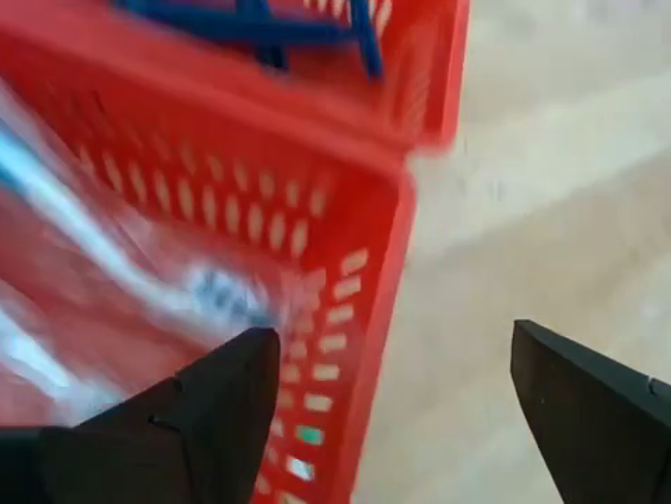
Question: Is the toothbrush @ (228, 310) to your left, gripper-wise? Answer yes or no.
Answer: Yes.

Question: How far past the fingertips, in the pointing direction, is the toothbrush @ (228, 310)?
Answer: 0.031 meters.

